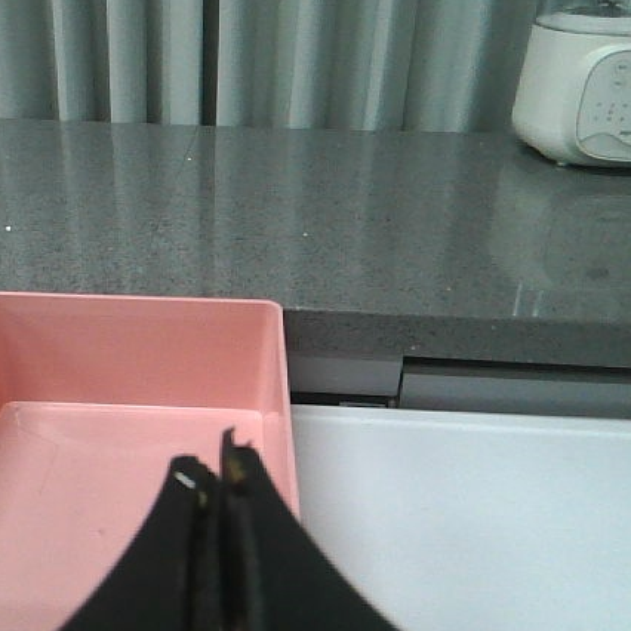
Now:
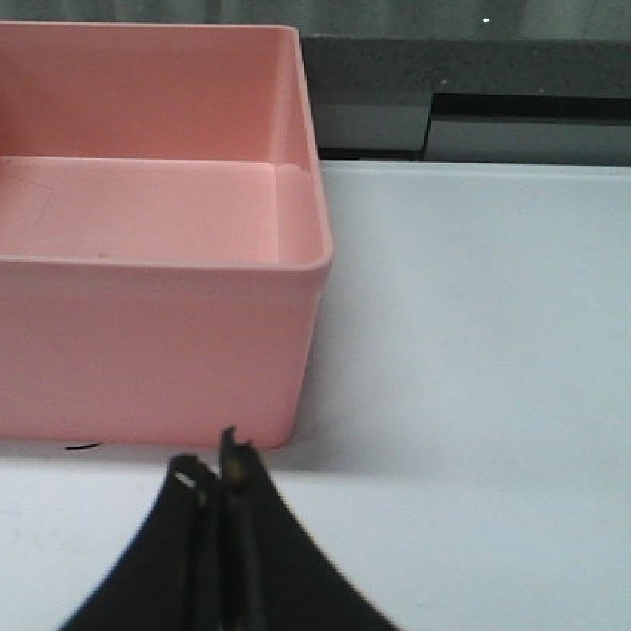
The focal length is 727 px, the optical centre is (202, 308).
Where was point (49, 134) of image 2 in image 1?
[56, 384]
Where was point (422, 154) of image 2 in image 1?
[397, 401]
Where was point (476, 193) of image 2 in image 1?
[446, 450]
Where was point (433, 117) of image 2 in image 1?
[405, 371]
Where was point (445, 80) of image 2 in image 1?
[413, 346]
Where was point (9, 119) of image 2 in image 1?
[20, 372]
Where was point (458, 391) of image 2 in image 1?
out of view
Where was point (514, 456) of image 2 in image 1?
out of view
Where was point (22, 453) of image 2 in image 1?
out of view
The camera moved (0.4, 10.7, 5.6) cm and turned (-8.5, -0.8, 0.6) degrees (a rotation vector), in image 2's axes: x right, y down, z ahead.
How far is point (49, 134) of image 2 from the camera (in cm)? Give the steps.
In image 1: (56, 384)
Lens distortion: small
With the camera's turn undone = (56, 384) rotated by (8.5, 0.8, -0.6) degrees = (67, 277)
Shift in y = 277 - 134 = 143 px
Pixels from centre = 277 - 308 = -31 px
Depth = (focal length * move down - pixels from centre * move ahead) / shift = (727 * 10.7 - (-31) * 5.6) / 143 = (7778.9 - (-173.6)) / 143 = 7952.5 / 143 = 55.6 cm
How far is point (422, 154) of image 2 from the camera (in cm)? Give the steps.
In image 1: (397, 401)
Lens distortion: small
With the camera's turn undone = (397, 401) rotated by (8.5, 0.8, -0.6) degrees = (407, 291)
Shift in y = 291 - 154 = 137 px
Pixels from centre = 291 - 308 = -17 px
Depth = (focal length * move down - pixels from centre * move ahead) / shift = (727 * 10.7 - (-17) * 5.6) / 137 = (7778.9 - (-95.2)) / 137 = 7874.1 / 137 = 57.5 cm
